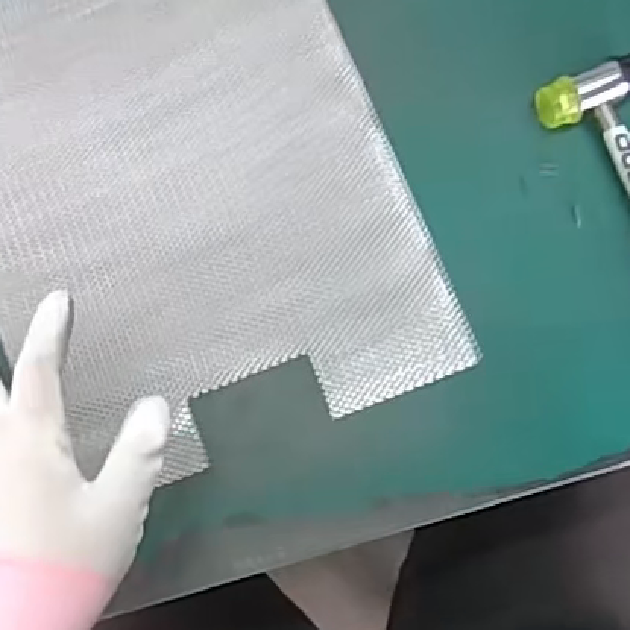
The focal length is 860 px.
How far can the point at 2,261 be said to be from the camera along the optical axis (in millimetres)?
497

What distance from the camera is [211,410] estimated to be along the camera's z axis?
48.8 cm

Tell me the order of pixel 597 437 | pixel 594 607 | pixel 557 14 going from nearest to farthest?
pixel 597 437, pixel 557 14, pixel 594 607

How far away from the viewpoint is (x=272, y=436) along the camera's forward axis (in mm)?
487

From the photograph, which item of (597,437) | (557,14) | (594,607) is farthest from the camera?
(594,607)

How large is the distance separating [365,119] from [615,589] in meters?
0.37

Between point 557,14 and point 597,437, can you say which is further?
point 557,14

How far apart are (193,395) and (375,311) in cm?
11.5

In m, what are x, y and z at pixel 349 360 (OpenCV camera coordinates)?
(0.019, 0.027, 0.492)

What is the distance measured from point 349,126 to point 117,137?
0.454 feet

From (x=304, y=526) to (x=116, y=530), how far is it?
0.13m

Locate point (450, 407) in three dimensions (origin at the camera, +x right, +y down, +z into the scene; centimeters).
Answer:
(7.8, 5.5, 49.9)

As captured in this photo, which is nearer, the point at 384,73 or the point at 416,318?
the point at 416,318

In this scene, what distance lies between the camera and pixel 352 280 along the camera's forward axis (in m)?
0.50

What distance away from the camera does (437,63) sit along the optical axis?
0.55 metres

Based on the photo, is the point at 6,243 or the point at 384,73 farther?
the point at 384,73

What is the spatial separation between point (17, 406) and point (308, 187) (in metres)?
0.22

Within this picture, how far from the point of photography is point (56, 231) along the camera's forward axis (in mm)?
506

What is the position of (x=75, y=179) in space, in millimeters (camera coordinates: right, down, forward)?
(-143, -79, 515)

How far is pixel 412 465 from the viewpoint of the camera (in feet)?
1.60

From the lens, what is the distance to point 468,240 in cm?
51.8

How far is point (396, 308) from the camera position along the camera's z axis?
0.49m

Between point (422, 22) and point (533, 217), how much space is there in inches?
5.71
